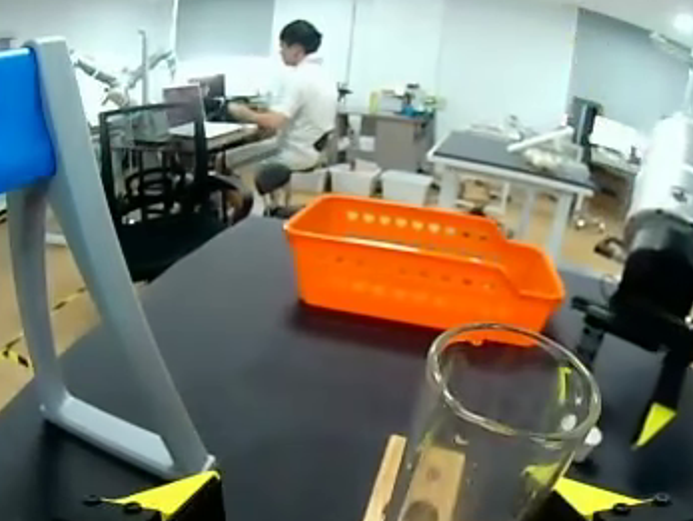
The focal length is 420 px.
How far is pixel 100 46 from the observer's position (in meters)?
4.27

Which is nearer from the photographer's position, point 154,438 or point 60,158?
point 60,158

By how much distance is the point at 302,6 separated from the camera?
4800mm

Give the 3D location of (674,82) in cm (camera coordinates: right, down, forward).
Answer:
(404.3, -248.6, 387.0)

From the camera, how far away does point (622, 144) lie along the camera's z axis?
4.19 meters

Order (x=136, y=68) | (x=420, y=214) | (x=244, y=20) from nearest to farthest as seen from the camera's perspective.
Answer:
(x=420, y=214)
(x=136, y=68)
(x=244, y=20)

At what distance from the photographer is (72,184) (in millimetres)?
167

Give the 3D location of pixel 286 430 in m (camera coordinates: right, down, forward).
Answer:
(-0.046, 0.124, 0.294)

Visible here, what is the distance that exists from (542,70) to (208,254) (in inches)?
200.28

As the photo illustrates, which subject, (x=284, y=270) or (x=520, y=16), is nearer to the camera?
(x=284, y=270)

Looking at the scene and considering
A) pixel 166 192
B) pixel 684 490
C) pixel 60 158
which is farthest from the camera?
pixel 166 192

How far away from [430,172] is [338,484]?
13.053 feet

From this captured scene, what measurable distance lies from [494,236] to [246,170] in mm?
2095

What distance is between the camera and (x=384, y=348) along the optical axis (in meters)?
0.40

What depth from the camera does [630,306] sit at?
0.29 m

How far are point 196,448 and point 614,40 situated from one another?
5794mm

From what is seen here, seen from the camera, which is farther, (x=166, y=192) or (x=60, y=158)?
(x=166, y=192)

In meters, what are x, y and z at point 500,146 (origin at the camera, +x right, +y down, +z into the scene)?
(0.842, -0.659, 2.212)

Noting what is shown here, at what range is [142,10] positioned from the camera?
15.693 feet

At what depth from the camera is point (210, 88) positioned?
523.9cm

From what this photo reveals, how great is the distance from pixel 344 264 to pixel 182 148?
153.5 centimetres

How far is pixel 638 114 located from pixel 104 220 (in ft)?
19.00

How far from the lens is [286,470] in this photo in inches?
10.19
